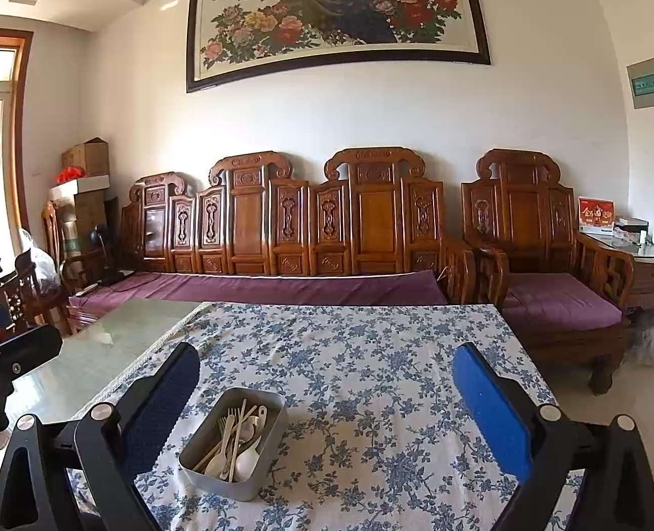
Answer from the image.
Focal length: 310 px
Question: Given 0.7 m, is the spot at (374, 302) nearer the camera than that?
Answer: No.

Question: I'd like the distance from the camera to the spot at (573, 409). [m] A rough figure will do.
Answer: 0.8 m.

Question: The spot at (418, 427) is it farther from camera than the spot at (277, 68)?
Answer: No.

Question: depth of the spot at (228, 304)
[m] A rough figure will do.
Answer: 1.0 m.

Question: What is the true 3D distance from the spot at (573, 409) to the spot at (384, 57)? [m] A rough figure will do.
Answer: 1.8 m.

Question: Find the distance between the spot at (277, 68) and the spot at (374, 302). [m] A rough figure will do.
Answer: 1.4 m.

